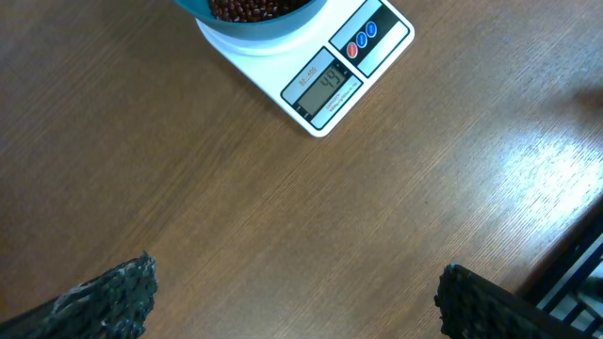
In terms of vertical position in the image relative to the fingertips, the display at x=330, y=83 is further up.
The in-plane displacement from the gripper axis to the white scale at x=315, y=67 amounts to 1 cm to the right and 3 cm up.
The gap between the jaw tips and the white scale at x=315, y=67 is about 25 cm.
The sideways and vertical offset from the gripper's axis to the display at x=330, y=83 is 3 cm to the right and 1 cm up.
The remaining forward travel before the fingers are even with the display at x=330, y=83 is 25 cm.
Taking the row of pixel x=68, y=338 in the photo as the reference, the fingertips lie above it.
